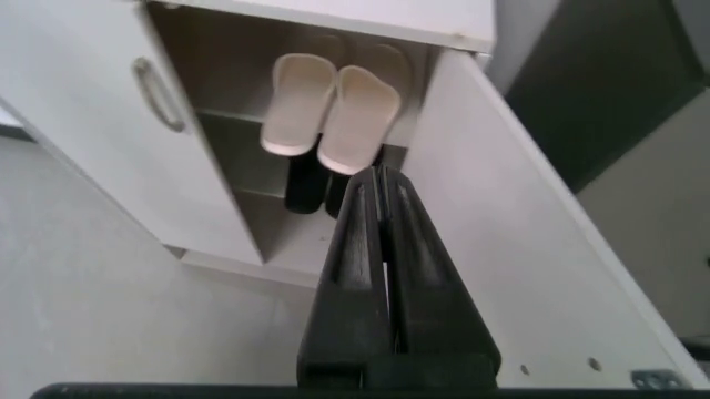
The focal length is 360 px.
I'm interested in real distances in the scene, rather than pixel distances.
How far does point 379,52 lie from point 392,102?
0.101 meters

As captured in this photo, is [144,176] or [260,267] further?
[260,267]

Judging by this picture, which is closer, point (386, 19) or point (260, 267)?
point (386, 19)

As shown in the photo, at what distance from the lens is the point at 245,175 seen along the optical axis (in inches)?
31.33

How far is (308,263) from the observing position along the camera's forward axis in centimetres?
102.1

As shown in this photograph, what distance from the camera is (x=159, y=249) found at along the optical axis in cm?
112.2

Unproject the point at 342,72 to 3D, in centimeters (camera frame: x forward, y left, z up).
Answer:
(54.3, 1.3, 18.6)

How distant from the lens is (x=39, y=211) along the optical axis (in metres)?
1.094

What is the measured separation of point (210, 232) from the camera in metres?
0.843

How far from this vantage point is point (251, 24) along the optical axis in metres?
0.602

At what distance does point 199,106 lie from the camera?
0.548 metres

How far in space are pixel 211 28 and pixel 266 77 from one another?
131 mm

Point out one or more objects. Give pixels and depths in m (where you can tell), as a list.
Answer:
- white cabinet (133, 172): 0.626 m
- open door (521, 256)

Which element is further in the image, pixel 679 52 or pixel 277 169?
pixel 277 169

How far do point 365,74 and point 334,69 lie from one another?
5.1 centimetres

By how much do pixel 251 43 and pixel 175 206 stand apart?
0.361 metres

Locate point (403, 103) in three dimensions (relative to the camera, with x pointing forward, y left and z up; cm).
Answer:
(55.6, -8.0, 14.4)

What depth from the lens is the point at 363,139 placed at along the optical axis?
0.515m
